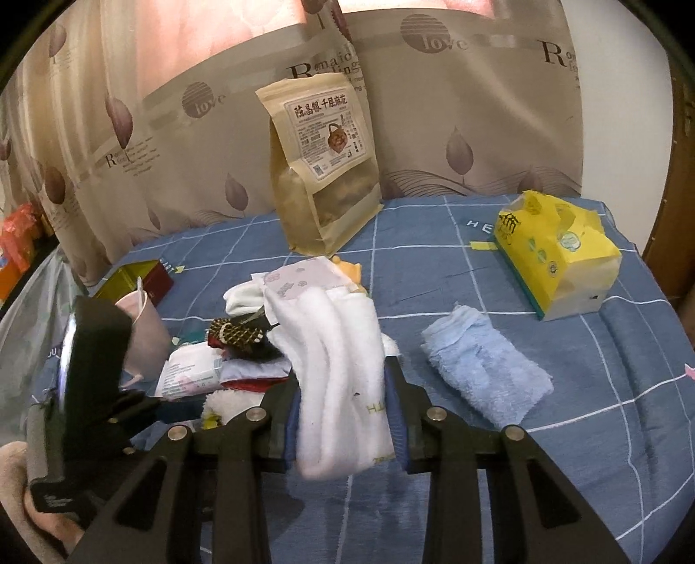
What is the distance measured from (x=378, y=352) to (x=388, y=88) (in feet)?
1.370

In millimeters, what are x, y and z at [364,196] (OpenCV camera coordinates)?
(29, -153, 395)

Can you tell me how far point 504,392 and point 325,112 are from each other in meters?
0.361

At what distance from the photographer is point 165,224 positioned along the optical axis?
22.40 inches

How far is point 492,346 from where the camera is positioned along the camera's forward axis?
181 millimetres

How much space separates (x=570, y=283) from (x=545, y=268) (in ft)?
0.106

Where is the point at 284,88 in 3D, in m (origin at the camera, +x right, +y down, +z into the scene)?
(-0.073, -0.244, 0.242)

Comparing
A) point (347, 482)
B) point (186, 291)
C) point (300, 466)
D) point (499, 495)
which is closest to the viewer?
point (499, 495)

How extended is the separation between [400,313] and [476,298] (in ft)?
0.283

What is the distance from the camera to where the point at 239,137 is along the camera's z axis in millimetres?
415

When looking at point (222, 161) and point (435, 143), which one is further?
point (222, 161)

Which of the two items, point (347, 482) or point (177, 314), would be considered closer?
point (347, 482)

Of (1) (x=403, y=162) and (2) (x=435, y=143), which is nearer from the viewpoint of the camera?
(2) (x=435, y=143)

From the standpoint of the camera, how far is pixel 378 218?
42.0 cm

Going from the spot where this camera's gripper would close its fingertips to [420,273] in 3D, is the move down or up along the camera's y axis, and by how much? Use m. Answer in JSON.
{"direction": "up", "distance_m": 0.062}

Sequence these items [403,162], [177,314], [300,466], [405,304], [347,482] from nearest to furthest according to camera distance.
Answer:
[300,466]
[347,482]
[405,304]
[177,314]
[403,162]

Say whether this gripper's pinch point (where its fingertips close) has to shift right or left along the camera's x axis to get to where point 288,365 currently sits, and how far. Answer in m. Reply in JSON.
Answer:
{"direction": "left", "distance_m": 0.045}

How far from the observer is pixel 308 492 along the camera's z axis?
0.499 feet

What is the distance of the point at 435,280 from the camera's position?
0.295 m

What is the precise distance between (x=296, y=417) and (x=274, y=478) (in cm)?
12.9

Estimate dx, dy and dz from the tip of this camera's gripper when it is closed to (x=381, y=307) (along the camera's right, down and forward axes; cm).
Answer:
(3.6, -2.3, 15.0)

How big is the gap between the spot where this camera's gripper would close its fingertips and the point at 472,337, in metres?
0.113

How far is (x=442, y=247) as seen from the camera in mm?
336

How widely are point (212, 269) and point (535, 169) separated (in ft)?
1.987

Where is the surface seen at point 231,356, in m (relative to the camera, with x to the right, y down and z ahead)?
(-0.093, 0.050, 0.200)

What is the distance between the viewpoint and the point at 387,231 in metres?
0.388

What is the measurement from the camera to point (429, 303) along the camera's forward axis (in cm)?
27.1
